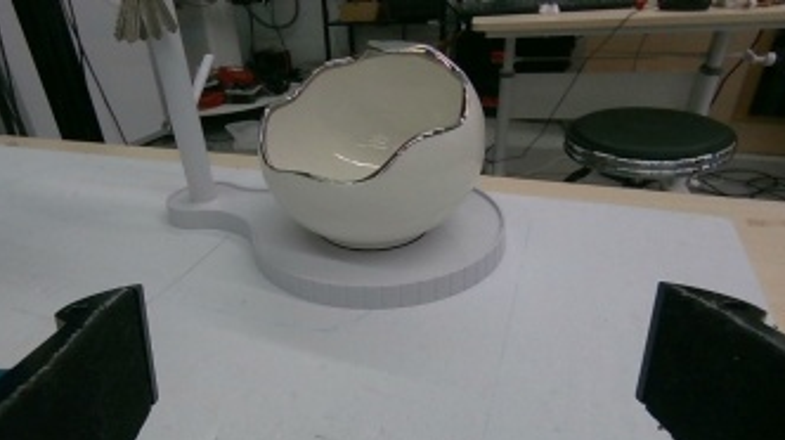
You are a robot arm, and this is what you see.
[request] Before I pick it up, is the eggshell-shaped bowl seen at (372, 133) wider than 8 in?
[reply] No.
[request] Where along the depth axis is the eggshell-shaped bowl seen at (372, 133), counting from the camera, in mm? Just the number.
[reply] 337
